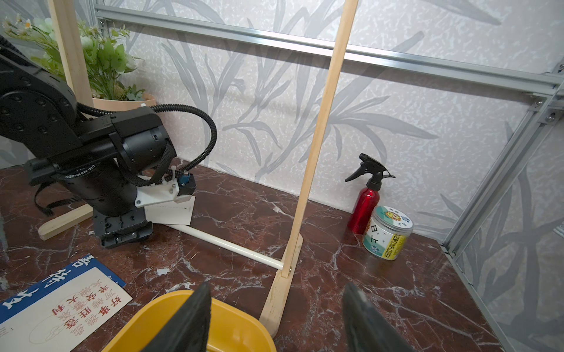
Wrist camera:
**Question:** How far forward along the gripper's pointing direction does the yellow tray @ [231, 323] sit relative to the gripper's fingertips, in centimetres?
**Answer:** 7.8

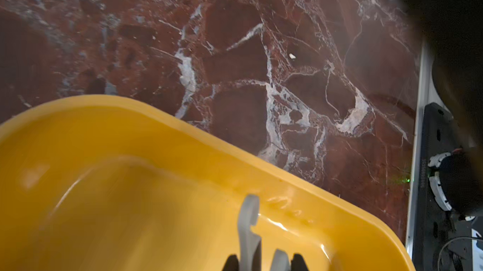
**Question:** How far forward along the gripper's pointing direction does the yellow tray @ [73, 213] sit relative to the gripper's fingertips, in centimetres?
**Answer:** 4.8

